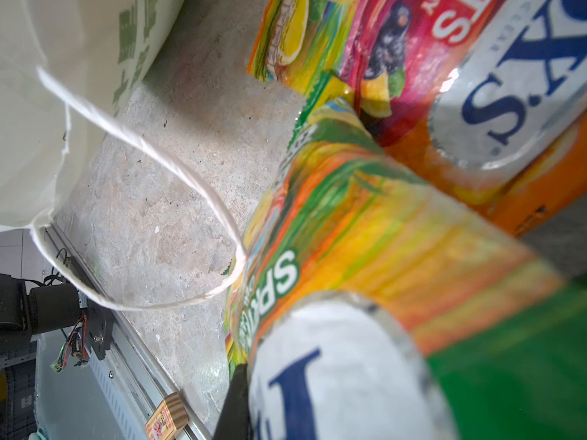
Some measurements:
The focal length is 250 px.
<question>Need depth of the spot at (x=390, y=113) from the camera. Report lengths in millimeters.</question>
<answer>The spot at (x=390, y=113) appears at a camera distance of 107 mm.</answer>
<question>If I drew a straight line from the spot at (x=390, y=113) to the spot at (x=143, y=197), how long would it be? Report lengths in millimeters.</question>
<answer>The spot at (x=390, y=113) and the spot at (x=143, y=197) are 265 mm apart.</answer>
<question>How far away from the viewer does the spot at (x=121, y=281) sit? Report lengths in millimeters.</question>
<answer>The distance from the camera to the spot at (x=121, y=281) comes out to 296 mm.</answer>
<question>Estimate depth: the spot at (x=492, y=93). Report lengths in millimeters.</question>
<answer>In camera coordinates, the spot at (x=492, y=93) has a depth of 91 mm.</answer>
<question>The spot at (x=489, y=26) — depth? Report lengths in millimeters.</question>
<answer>The image puts the spot at (x=489, y=26) at a depth of 90 mm.</answer>
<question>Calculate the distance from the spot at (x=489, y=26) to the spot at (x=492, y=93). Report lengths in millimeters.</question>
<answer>The spot at (x=489, y=26) and the spot at (x=492, y=93) sit about 19 mm from each other.</answer>
